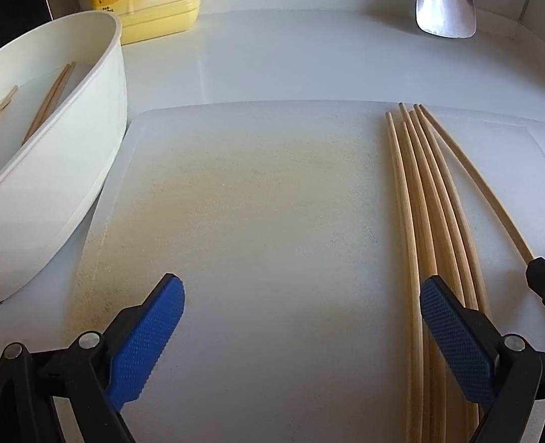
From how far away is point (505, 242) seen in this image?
5.50 inches

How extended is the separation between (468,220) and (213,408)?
0.528 feet

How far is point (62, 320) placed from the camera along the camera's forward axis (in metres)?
0.134

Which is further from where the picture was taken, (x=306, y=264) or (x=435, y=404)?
(x=306, y=264)

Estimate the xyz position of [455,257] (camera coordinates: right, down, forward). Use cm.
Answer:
(9.1, 2.0, 13.4)

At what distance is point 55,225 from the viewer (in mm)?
139

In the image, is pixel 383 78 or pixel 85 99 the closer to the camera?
pixel 85 99

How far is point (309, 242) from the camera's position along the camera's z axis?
14.8 centimetres

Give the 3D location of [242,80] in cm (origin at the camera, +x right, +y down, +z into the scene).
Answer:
(-2.7, -11.8, 24.0)

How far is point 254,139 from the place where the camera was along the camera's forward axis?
0.615ft

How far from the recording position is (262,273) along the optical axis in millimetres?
140

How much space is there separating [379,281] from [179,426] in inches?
4.35

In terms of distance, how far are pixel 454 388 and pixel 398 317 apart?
0.043 m

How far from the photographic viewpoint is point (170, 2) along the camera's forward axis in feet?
0.901

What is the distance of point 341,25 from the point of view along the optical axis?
1.023ft

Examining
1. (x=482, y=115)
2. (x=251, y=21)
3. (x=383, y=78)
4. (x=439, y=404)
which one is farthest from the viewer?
(x=251, y=21)

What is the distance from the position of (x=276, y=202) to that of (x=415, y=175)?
82 mm

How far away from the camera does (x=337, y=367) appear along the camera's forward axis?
11.6cm

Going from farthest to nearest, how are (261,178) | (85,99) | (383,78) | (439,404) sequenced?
(383,78) > (261,178) > (85,99) > (439,404)

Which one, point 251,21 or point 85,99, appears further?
point 251,21

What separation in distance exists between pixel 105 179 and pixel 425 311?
0.190 metres

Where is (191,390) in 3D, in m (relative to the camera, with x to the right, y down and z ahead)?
(-0.035, 0.071, 0.112)

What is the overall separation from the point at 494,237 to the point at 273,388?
140 mm
